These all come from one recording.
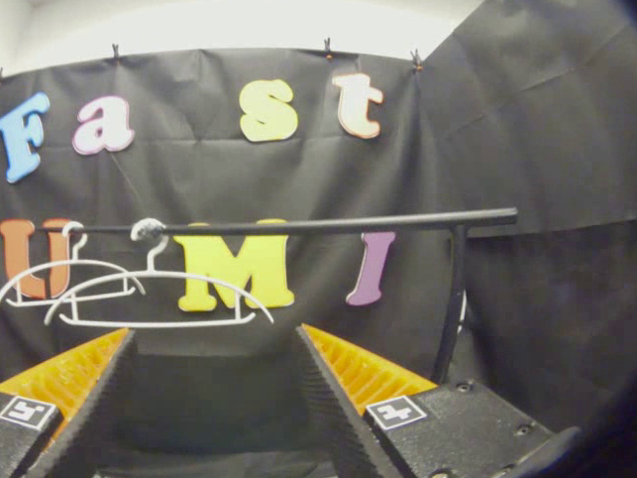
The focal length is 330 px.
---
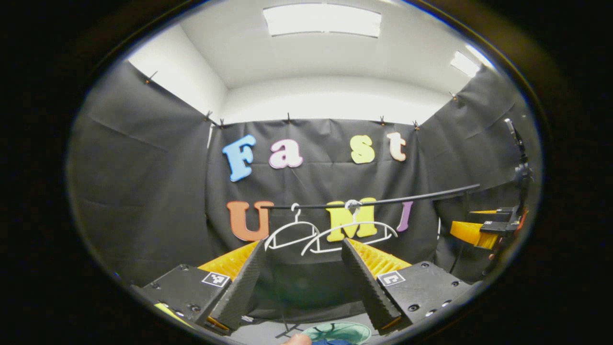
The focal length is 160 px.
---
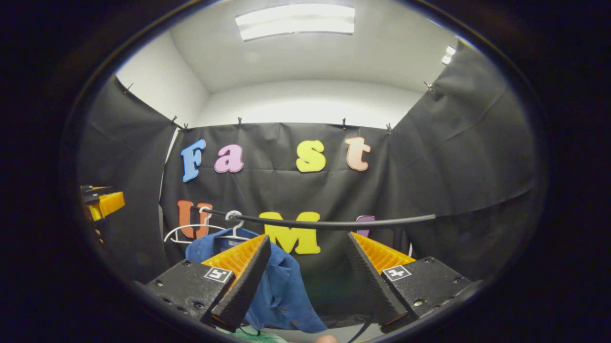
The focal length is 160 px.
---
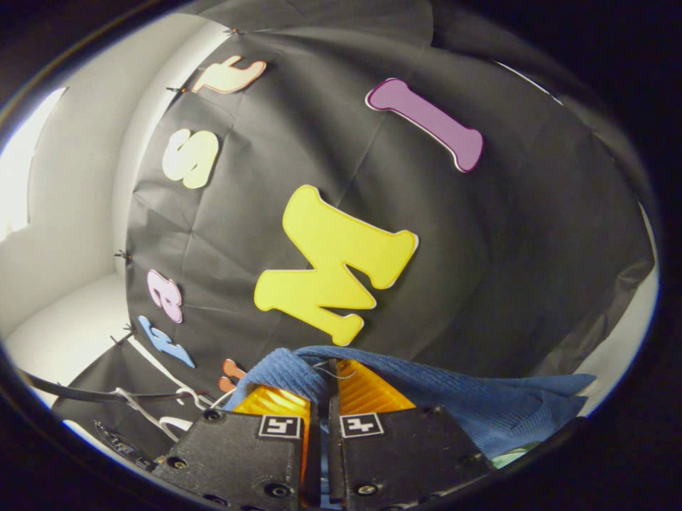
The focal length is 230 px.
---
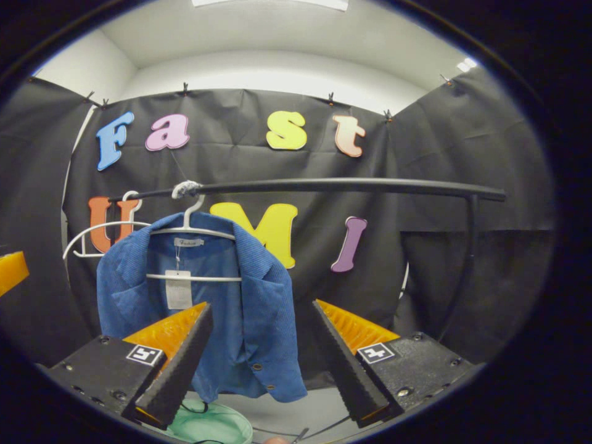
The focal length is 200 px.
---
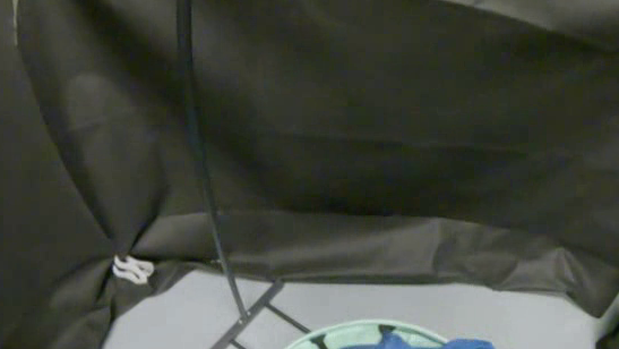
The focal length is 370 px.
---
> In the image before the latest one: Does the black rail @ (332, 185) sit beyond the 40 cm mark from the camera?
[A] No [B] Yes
[A]
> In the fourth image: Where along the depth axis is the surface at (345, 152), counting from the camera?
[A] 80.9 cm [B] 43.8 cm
[B]
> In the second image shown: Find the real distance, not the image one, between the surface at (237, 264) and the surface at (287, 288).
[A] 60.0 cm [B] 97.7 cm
[B]
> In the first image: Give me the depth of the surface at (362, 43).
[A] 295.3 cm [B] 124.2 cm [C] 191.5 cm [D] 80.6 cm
[B]
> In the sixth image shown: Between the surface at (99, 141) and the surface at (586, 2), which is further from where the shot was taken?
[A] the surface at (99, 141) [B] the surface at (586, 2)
[A]
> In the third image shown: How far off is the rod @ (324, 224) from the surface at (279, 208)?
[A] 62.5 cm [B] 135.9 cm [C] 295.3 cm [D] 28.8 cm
[A]
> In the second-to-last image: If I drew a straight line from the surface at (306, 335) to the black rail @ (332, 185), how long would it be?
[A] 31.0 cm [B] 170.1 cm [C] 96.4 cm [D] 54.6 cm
[C]
